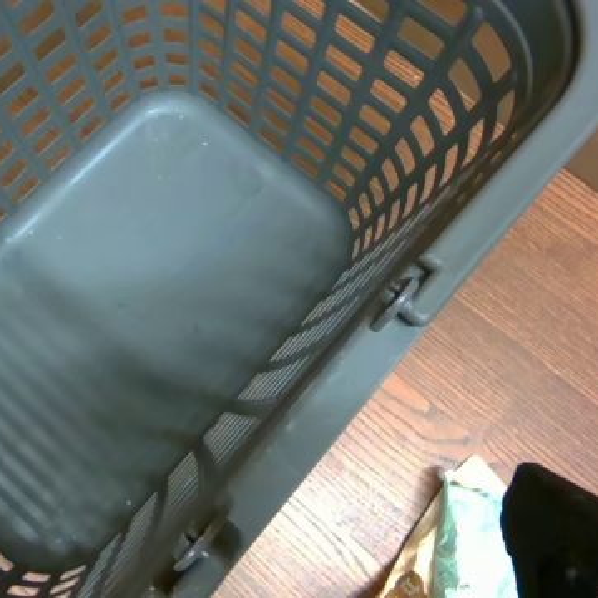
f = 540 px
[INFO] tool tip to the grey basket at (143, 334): 13.5 inches.
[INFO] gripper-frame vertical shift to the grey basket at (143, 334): Down by 5.6 inches.
